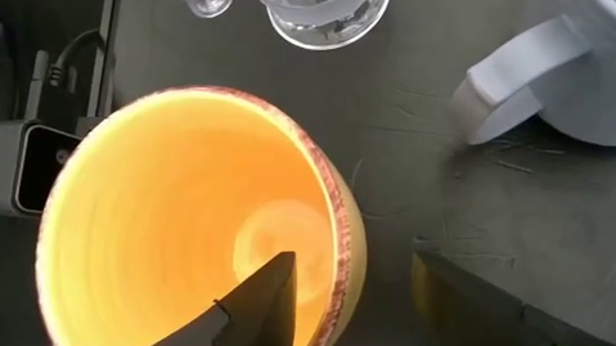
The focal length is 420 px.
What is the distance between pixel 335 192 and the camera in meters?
0.095

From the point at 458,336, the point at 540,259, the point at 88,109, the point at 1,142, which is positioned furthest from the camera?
the point at 88,109

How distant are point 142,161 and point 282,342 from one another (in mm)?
73

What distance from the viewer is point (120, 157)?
4.74 inches

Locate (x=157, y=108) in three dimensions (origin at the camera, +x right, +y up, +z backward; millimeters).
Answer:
(-40, 17, -112)

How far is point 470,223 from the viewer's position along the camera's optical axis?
18.3cm

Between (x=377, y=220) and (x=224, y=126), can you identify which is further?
(x=377, y=220)

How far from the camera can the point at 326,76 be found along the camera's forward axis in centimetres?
21.3

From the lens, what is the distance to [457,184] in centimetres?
18.7

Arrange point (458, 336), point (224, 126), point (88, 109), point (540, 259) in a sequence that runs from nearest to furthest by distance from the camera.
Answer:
point (458, 336) < point (224, 126) < point (540, 259) < point (88, 109)

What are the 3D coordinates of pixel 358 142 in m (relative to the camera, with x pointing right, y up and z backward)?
(0.024, 0.015, -0.203)

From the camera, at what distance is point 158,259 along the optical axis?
0.144 m

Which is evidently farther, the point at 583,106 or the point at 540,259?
the point at 540,259

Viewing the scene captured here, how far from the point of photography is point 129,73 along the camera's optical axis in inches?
9.49

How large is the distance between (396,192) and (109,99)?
0.169 metres

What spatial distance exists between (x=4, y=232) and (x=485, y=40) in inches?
21.65

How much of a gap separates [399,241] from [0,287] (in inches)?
19.88

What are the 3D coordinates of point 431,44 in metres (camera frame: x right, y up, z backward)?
(0.059, 0.061, -0.202)

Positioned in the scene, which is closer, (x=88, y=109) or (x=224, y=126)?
(x=224, y=126)

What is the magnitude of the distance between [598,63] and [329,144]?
0.381ft

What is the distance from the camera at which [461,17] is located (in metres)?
0.201

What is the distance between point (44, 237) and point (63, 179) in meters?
0.016

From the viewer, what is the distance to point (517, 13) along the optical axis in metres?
0.194
